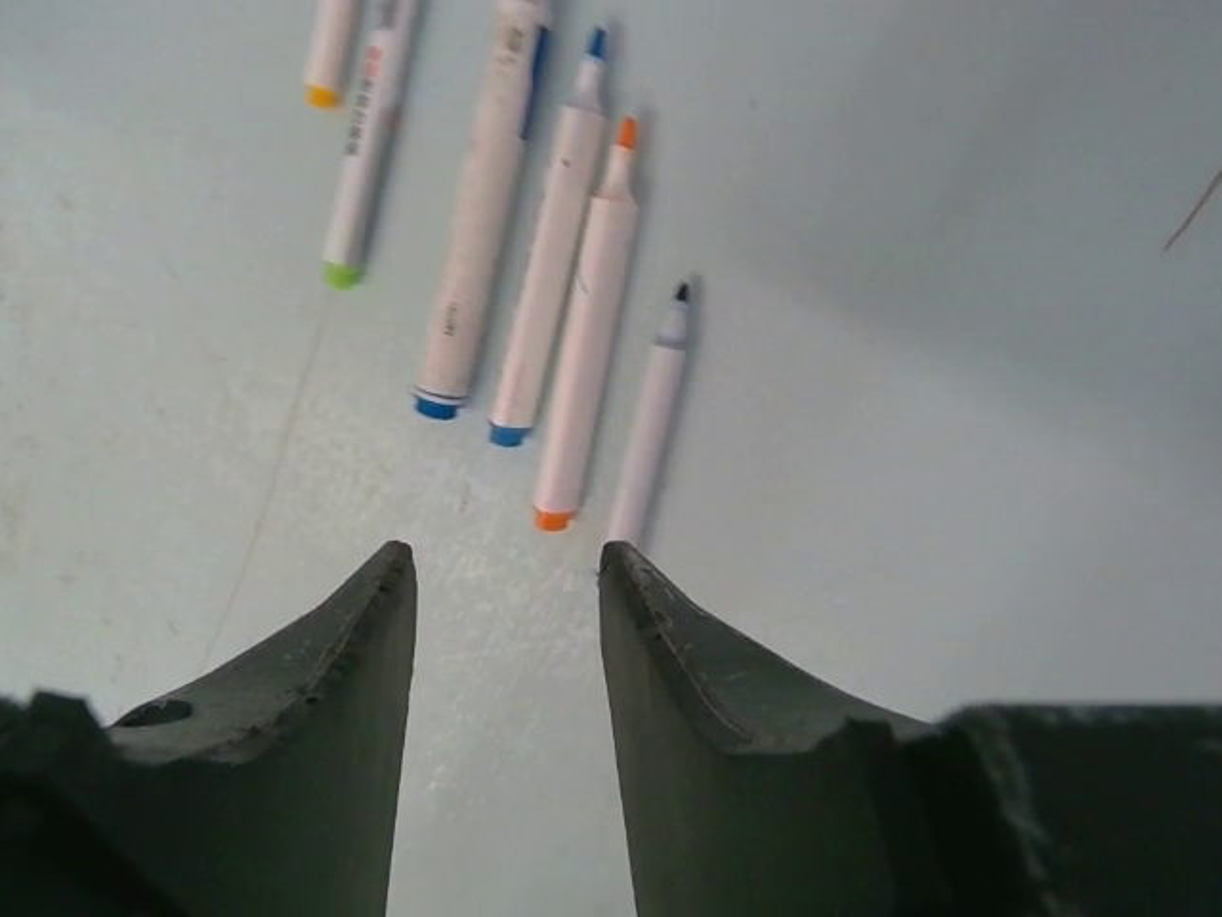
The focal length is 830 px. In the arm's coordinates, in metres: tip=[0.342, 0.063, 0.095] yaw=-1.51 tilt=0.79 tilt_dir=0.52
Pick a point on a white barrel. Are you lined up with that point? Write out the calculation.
White barrel: at (499, 134)
Where the gripper would land if lowered vertically: (641, 466)
Offset right in the image ≈ -0.037 m
Offset up in the image ≈ 0.089 m
Image right, in the arm's axes = (cos(yaw), sin(yaw)) = (cos(-1.51), sin(-1.51)) = (0.061, -0.998)
Image up, in the arm's axes = (-sin(yaw), cos(yaw)) = (0.998, 0.061)
Move = offset right * image right + offset up * image up = -0.037 * (0.061, -0.998) + 0.089 * (0.998, 0.061) = (0.087, 0.042) m
New position = tip + move = (0.342, 0.063) + (0.087, 0.042) = (0.429, 0.105) m
Length of the move = sqrt(0.087^2 + 0.042^2) = 0.097 m
Lined up (within 0.02 m)? 0.097 >= 0.02, so no
